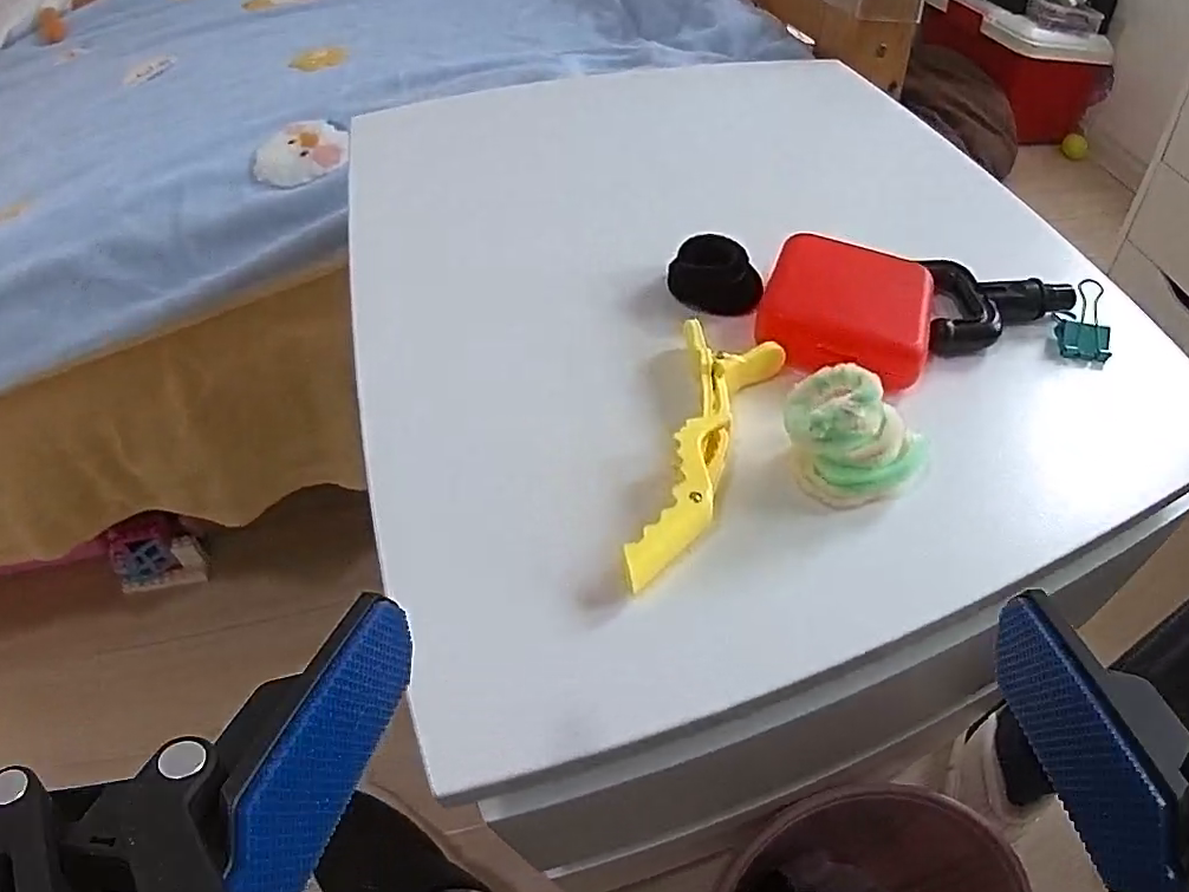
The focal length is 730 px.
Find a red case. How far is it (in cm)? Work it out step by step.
Location: (836, 300)
Endpoints: (764, 292), (928, 332)
Apparent span = sqrt((928 - 764)**2 + (332 - 292)**2) = 169 px
Actual span ~ 6.1 cm
Distance = focal length * actual span / apparent span = 730 * 6.1 / 169 = 26.3 cm
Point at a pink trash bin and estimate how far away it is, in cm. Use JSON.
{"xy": [961, 886], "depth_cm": 41.5}
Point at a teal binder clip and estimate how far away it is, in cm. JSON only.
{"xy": [1079, 337], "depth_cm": 28.0}
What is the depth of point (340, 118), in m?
0.486
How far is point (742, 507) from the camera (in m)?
0.218
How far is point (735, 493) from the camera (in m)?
0.222
